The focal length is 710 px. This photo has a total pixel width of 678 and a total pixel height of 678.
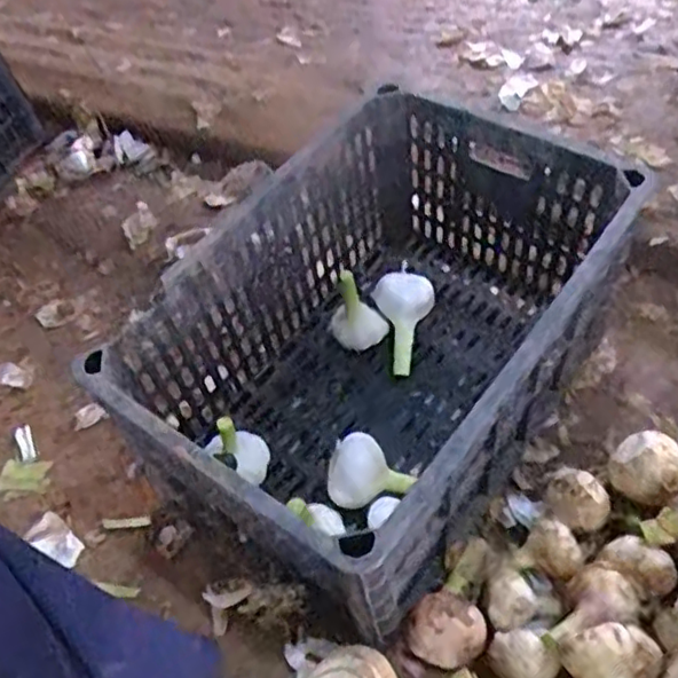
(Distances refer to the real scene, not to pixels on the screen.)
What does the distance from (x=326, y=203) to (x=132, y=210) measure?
377mm

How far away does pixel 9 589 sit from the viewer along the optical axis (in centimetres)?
38.0

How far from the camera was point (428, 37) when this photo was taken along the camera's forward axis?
1.191 meters

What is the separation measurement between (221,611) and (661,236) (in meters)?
0.628

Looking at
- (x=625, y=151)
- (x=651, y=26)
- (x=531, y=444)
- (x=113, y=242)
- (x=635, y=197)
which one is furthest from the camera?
(x=651, y=26)

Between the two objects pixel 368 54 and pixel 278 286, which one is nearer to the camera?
pixel 278 286

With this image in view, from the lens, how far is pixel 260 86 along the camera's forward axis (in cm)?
113.7

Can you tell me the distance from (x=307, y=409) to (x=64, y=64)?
0.875 metres

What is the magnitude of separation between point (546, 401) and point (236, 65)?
0.741 metres

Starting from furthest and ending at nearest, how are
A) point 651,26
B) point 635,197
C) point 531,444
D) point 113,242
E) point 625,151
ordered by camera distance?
point 651,26, point 113,242, point 625,151, point 531,444, point 635,197

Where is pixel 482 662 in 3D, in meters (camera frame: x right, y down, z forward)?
(0.121, 0.272, 0.599)

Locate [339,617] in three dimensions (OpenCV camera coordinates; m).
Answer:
(0.001, 0.246, 0.630)

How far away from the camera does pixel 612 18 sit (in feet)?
3.808

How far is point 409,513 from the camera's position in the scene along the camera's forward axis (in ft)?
1.538

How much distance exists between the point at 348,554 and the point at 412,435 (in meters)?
0.295

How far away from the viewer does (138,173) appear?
111.9cm

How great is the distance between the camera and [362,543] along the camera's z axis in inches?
18.13

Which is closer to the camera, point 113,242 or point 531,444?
point 531,444

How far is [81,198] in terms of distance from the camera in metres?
1.006

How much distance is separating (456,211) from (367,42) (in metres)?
0.490

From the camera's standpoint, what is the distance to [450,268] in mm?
853

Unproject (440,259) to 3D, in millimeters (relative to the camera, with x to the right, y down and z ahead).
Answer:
(122, -96, 860)
